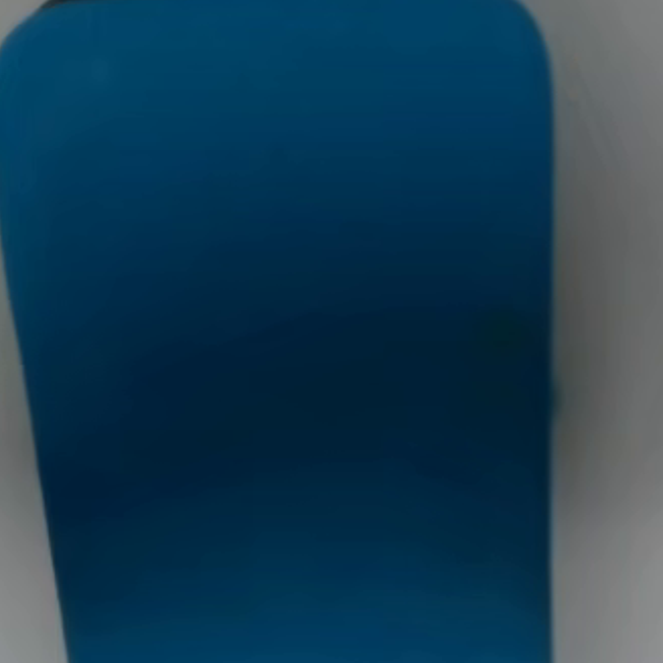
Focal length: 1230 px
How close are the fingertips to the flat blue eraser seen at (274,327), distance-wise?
1.0 in
